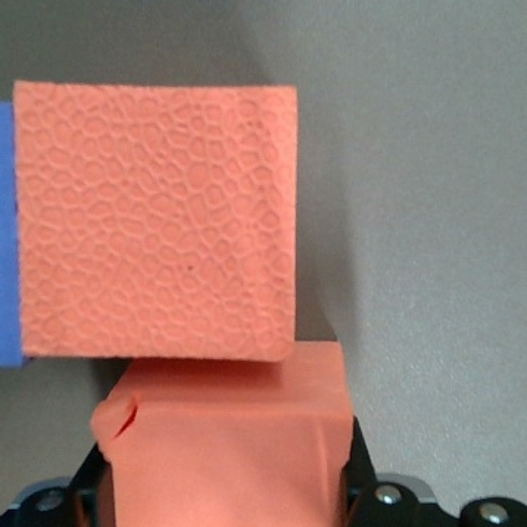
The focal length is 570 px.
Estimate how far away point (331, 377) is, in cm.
14.0
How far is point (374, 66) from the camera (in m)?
0.18
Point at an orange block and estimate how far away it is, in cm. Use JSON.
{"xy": [155, 192], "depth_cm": 12.0}
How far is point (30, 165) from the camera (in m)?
0.12
